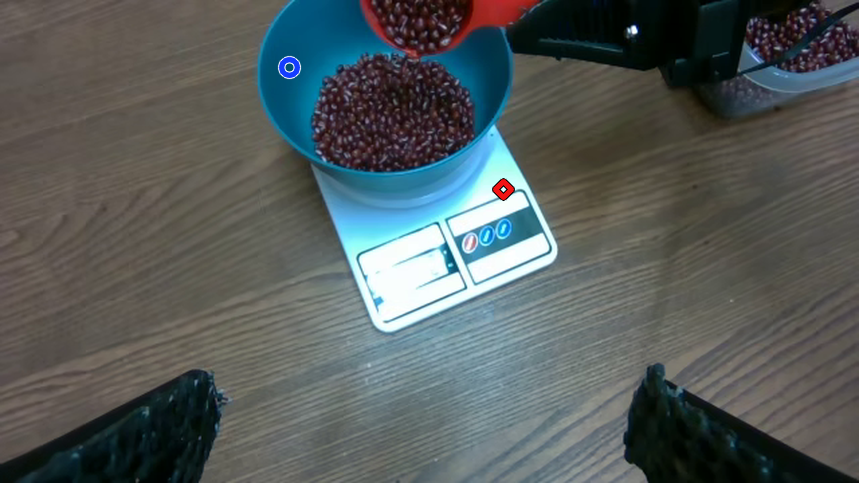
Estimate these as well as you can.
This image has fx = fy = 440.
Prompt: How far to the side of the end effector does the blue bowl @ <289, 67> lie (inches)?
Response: left 3.9 inches

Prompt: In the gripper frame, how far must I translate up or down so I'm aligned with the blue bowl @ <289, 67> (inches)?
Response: up 1.9 inches

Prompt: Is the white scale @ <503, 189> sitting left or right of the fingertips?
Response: right

